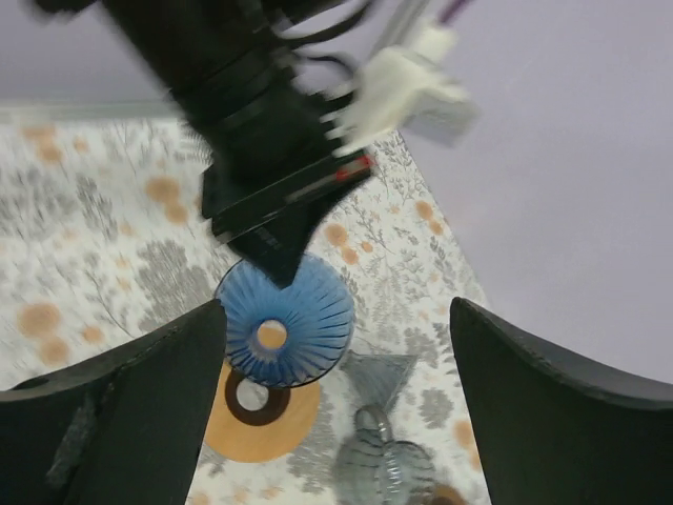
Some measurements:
Pixel column 44, row 36 sits 51.9 cm from the camera.
From pixel column 210, row 489 to pixel column 44, row 36 it is 59.0 cm.
In this image, the depth of pixel column 407, row 94 is roughly 20.2 cm.
In this photo, of pixel column 210, row 489 and pixel column 550, row 176, the one closer to the camera is pixel column 210, row 489.
